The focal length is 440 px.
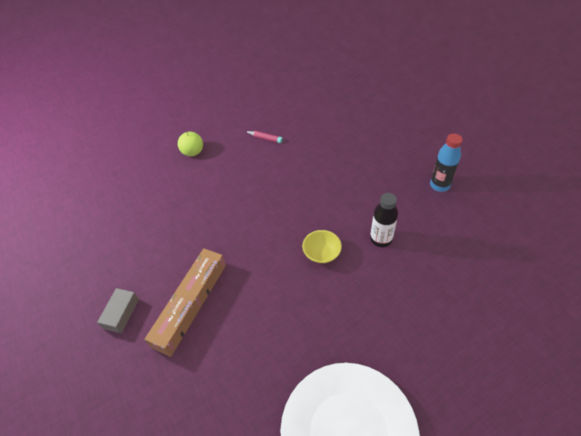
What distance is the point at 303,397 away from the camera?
747 millimetres

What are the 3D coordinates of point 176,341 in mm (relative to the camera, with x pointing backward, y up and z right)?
(-818, -227, -209)

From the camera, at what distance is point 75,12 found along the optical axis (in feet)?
5.34

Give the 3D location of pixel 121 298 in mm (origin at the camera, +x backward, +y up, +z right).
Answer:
(-861, -155, -327)

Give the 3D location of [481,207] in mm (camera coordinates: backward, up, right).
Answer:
(-986, 23, 425)

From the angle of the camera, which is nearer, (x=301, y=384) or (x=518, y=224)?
(x=301, y=384)

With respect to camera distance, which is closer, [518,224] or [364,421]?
[364,421]

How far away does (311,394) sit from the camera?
75.1cm

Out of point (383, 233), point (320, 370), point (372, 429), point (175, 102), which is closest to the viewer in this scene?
point (372, 429)

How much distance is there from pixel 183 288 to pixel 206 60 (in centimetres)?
83.1

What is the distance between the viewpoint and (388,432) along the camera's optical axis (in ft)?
2.35

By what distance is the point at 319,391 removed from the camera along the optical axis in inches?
29.71

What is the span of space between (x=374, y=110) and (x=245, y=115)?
351 millimetres

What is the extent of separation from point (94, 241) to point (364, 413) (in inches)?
26.34

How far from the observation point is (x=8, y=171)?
1136 mm

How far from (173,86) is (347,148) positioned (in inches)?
22.44

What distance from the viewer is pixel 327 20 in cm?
150.0

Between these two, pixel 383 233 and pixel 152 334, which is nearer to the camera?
pixel 152 334

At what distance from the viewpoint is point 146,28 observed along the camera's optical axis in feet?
5.03

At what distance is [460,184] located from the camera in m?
1.03

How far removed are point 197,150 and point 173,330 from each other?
1.579ft

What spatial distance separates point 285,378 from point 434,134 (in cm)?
71.8

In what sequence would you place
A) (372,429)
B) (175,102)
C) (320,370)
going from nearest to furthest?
(372,429)
(320,370)
(175,102)
